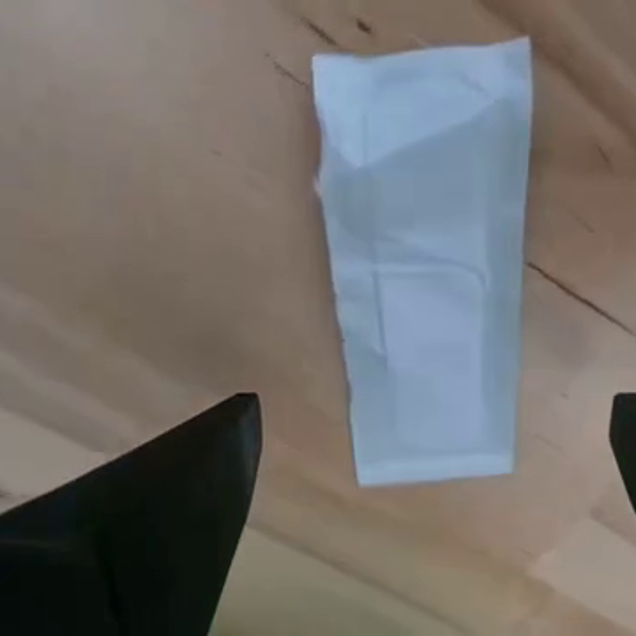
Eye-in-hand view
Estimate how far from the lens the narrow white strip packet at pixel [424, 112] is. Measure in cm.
about 8.7 cm
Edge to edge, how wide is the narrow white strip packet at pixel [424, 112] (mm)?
about 33 mm
